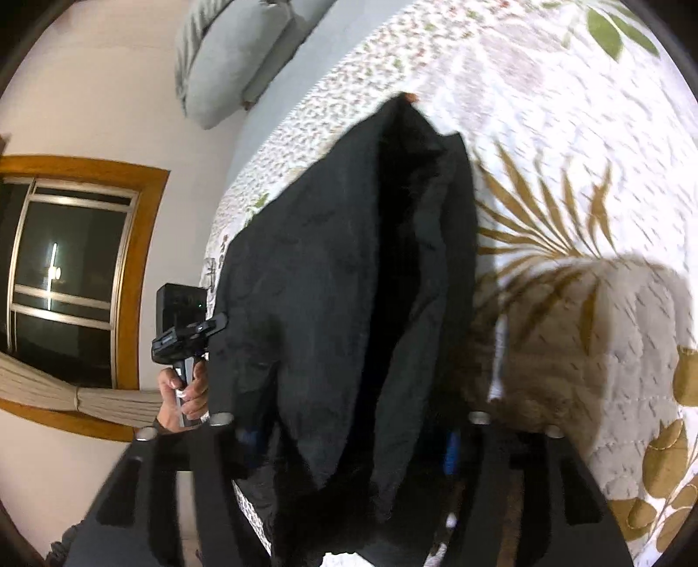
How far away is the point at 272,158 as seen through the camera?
17.93 inches

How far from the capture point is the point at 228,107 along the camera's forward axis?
0.781 metres

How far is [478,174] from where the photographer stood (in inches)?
4.43

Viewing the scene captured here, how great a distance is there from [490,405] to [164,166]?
1.832 metres

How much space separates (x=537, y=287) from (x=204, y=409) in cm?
41.8

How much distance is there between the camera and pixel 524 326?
87 millimetres

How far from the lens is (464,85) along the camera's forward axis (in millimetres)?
119

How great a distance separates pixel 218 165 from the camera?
1.418 metres

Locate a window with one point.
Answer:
(65,271)

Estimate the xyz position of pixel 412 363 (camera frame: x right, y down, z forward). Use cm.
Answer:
(1.9, 1.9, 7.6)

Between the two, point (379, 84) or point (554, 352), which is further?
point (379, 84)

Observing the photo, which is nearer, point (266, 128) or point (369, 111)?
point (369, 111)

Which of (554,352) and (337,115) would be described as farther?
(337,115)

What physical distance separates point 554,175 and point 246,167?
2.370ft

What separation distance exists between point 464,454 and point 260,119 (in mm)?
885

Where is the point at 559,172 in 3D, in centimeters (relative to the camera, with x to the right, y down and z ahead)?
(8.6, -5.1, 7.5)

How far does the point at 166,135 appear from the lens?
3.788 ft

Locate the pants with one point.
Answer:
(349,284)

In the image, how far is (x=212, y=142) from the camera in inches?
53.59
